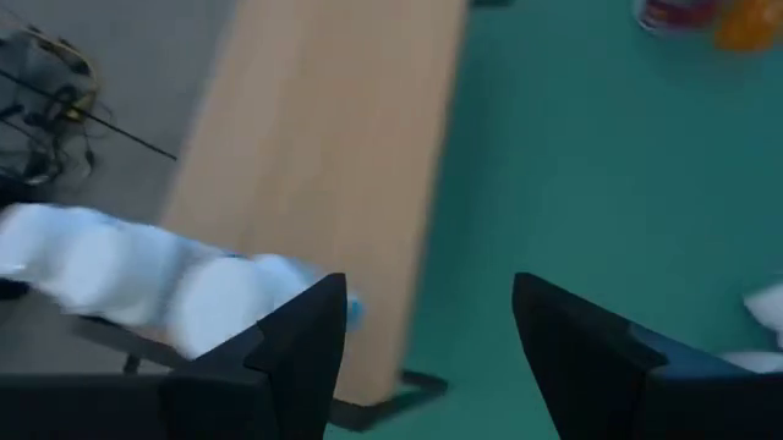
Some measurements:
Operator: Give the distance from the end effector fingertips to the white bottle near <39, 226>. I need it in cm. Reply in plain English.
Robot: The distance separating the white bottle near <39, 226> from the fingertips is 20.6 cm.
